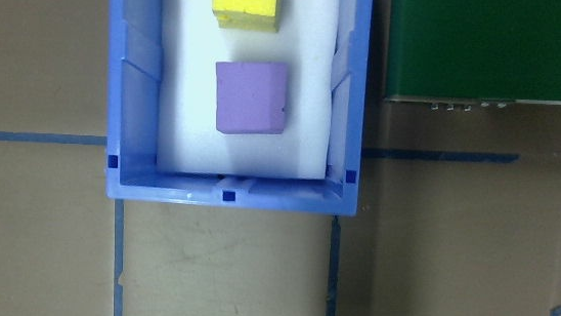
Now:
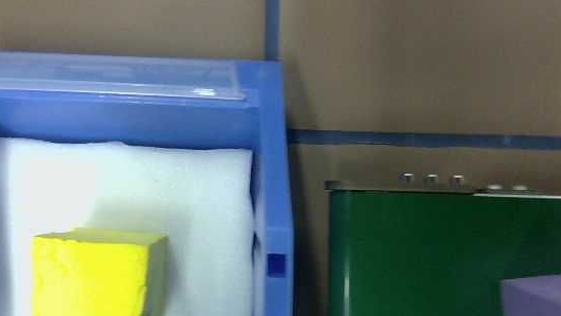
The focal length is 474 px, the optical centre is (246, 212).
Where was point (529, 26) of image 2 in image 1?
out of view
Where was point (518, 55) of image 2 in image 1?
out of view
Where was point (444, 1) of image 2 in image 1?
out of view
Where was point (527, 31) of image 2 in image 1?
out of view
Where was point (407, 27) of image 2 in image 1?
out of view
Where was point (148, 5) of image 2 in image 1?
out of view
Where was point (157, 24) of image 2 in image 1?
out of view
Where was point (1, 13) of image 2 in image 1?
out of view
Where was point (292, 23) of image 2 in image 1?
out of view
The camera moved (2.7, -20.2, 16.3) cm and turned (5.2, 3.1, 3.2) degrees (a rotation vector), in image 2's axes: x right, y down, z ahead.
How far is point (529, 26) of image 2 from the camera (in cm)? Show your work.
In image 1: out of view, so can't triangulate
Depth ~ 30.0 cm
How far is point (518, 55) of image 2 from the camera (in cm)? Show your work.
In image 1: out of view, so can't triangulate
Depth ~ 30.0 cm
